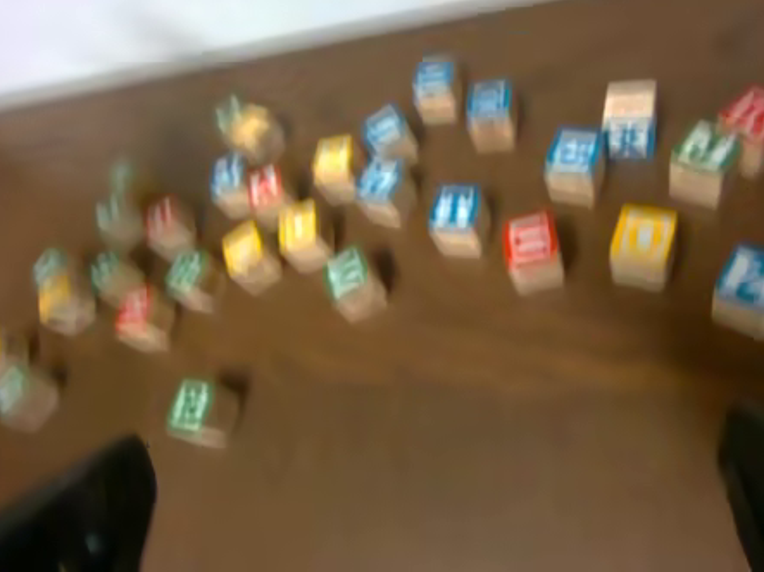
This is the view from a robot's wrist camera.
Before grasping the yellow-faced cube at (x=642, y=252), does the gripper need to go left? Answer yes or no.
No
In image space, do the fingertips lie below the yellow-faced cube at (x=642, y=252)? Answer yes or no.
Yes.
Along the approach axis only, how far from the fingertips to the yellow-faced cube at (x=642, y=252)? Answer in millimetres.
207 mm ahead.
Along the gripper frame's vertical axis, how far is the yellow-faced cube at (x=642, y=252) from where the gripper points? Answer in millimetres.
Go 51 mm down.
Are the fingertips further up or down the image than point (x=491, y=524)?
In the image, the fingertips appear further up.
